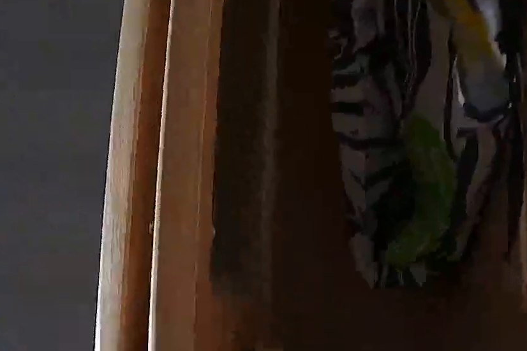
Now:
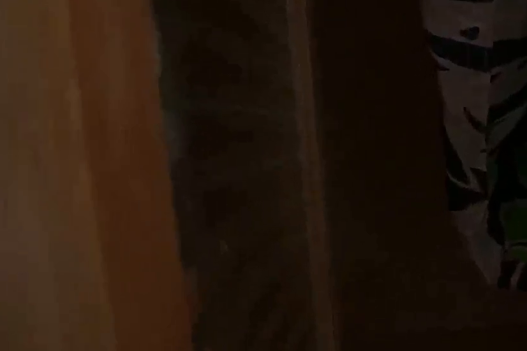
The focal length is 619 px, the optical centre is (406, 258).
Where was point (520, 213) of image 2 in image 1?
[388, 242]
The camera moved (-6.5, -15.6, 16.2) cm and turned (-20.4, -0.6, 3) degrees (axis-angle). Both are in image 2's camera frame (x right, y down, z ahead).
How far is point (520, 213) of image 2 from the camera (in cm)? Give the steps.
Same point in image 1: (388, 242)
Lens distortion: small
With the camera's turn undone = (388, 242) rotated by (20.4, 0.6, -3) degrees = (386, 10)
Disparity in y = 10 - 213 = -203 px
Pixels from centre = 10 - 258 = -248 px
Depth = (focal length × move down - pixels from centre × move ahead) / disparity = (619 × (-15.6) - (-248) × 16.2) / (-203) = (-9656.4 - (-4017.6)) / (-203) = -5638.8 / (-203) = 27.8 cm
